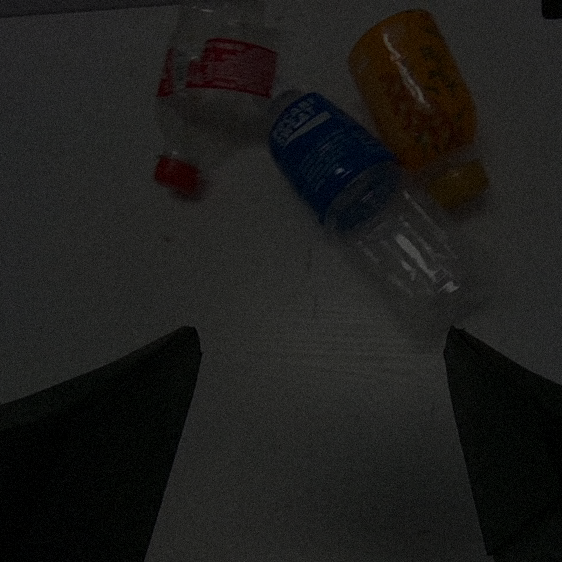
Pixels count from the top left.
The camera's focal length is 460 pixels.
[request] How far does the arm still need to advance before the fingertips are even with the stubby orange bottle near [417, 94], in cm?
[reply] About 18.0 cm
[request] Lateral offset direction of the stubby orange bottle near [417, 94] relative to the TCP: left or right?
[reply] Right
